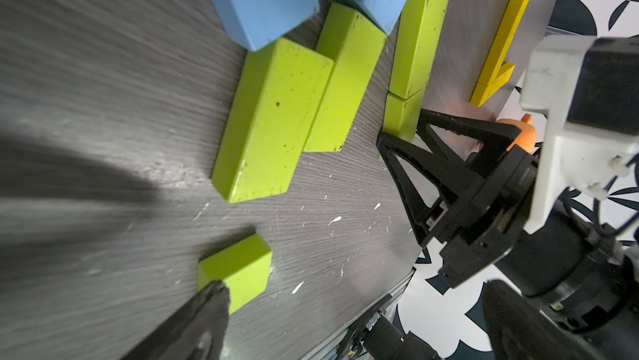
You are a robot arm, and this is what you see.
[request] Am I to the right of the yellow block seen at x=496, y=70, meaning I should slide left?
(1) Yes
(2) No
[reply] 2
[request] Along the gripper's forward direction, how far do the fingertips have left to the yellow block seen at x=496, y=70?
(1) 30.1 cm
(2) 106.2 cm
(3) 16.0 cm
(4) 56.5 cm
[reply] 1
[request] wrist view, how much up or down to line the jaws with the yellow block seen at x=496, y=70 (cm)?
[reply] Up: 1.0 cm.
